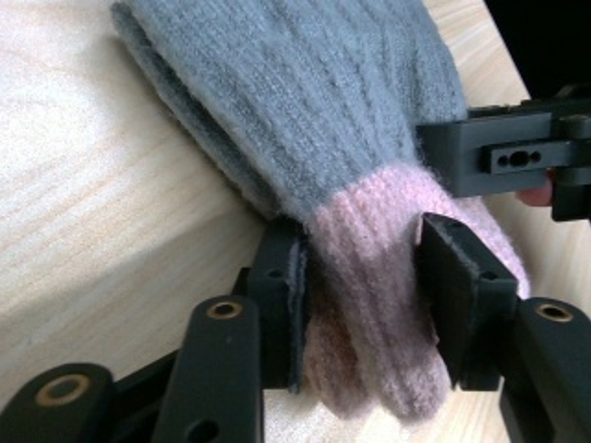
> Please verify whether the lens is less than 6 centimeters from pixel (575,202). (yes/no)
No
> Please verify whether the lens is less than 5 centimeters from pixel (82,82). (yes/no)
No
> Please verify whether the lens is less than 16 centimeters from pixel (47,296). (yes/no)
Yes
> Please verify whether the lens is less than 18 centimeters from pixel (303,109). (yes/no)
Yes
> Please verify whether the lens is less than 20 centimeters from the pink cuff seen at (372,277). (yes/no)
Yes
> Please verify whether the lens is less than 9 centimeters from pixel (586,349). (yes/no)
Yes
